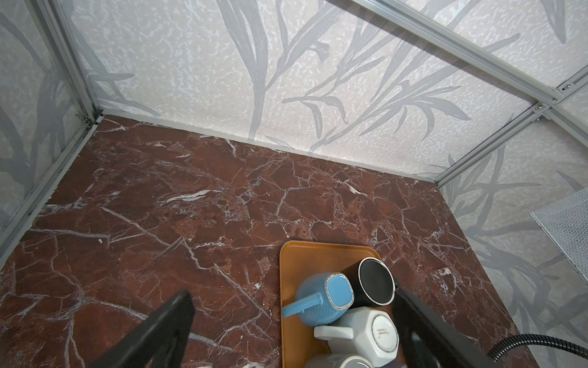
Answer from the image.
Q: What move, in millimetres along the camera axes (x right, y down, z forward), would bring the gripper's fingertips exactly to the handle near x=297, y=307?
A: 8, 140, 246
Q: vector from the fingertips to the glossy black ceramic mug, camera axes (x right, y down, z forward), in millimetres?
A: 146, 114, 292
